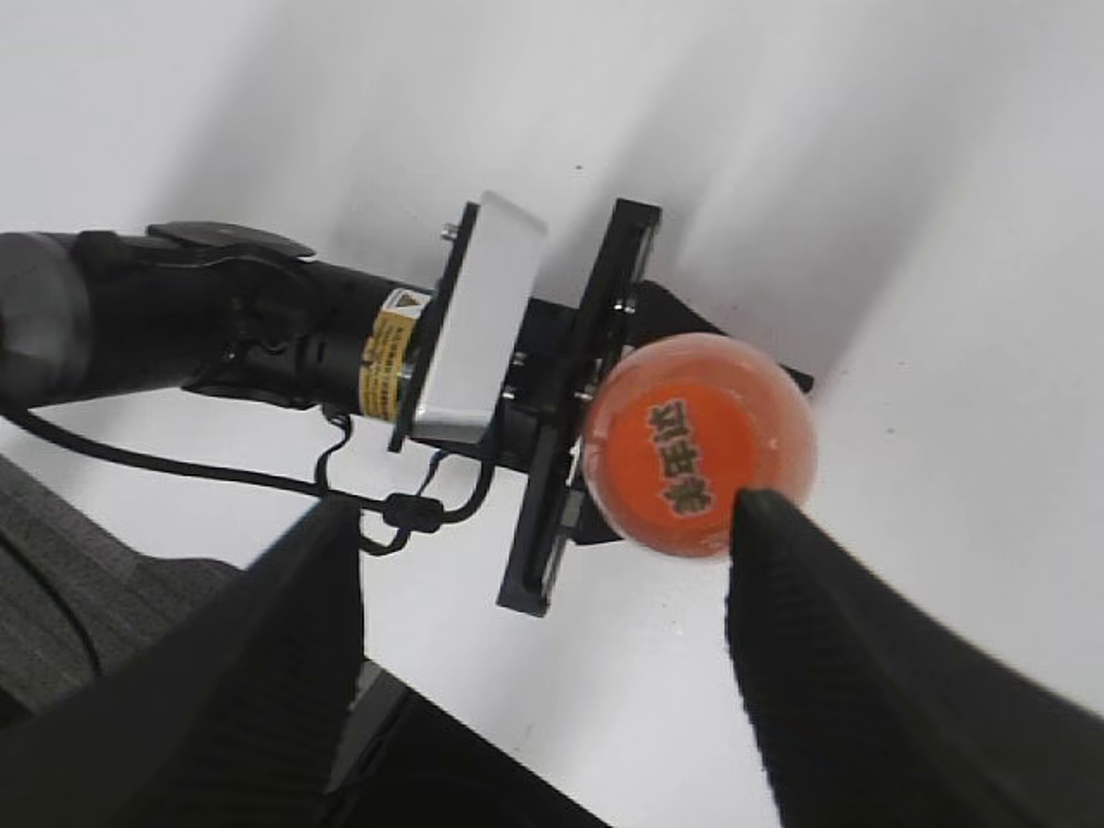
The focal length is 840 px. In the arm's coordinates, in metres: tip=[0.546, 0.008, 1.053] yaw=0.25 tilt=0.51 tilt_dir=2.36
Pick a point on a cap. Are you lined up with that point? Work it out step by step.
Cap: at (696, 444)
Where the gripper would land: (612, 508)
Gap right in the image: about 0.017 m
Gap up in the image: about 0.013 m
Image right, in the arm's axes = (cos(yaw), sin(yaw)) = (cos(0.25), sin(0.25)) = (0.969, 0.247)
Image up, in the arm's axes = (-sin(yaw), cos(yaw)) = (-0.247, 0.969)
Move = gap right * image right + gap up * image up = 0.017 * (0.969, 0.247) + 0.013 * (-0.247, 0.969) = (0.013, 0.017) m
Goal = tip + move = (0.546, 0.008) + (0.013, 0.017) = (0.559, 0.025) m
Distance to move = sqrt(0.013^2 + 0.017^2) = 0.021 m
Lined up (within 0.02 m)? 0.021 >= 0.02, so no
